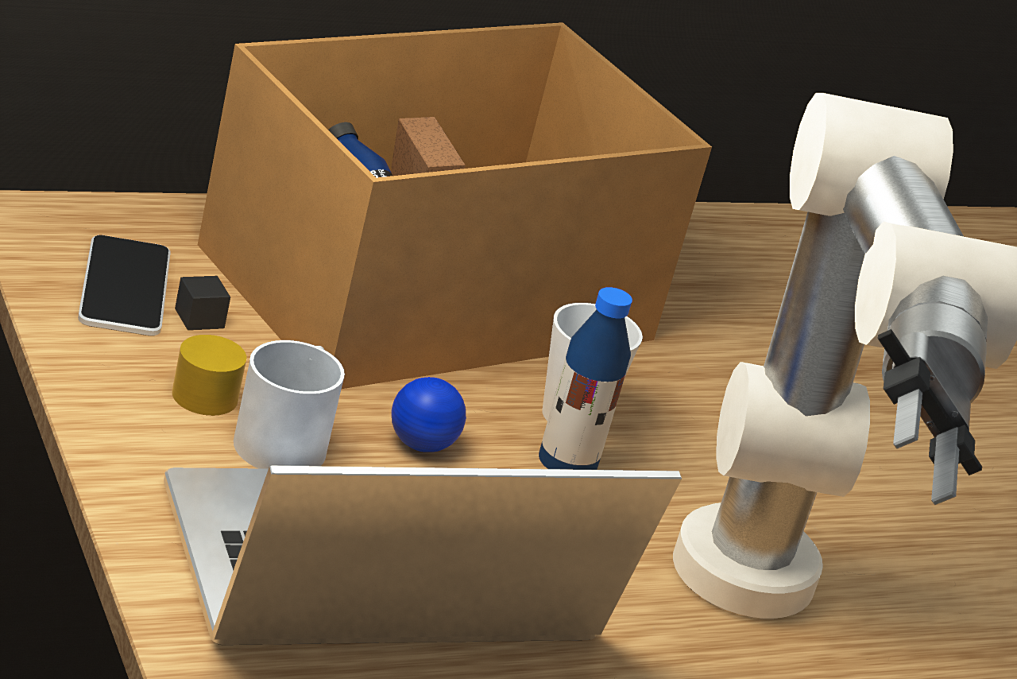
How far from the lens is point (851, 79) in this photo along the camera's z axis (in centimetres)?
308.0

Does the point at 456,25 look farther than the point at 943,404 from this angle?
Yes

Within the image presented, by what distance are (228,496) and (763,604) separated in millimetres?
461

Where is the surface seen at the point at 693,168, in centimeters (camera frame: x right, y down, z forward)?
(17.6, -16.3, 240.8)

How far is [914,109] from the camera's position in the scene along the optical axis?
3.143 m

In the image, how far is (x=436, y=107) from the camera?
2.537m

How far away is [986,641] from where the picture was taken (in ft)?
7.225

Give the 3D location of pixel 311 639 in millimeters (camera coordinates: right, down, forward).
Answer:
(-155, 235, 1984)

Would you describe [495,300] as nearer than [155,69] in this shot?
Yes

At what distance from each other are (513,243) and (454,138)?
277mm

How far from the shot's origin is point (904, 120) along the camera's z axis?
2001 mm

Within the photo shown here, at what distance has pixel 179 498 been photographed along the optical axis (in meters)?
2.092

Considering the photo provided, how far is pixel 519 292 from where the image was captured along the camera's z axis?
2.370 meters

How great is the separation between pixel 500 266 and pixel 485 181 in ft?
0.341

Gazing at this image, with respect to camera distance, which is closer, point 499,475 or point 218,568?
point 499,475

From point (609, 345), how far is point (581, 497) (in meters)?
0.308

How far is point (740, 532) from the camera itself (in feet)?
7.031
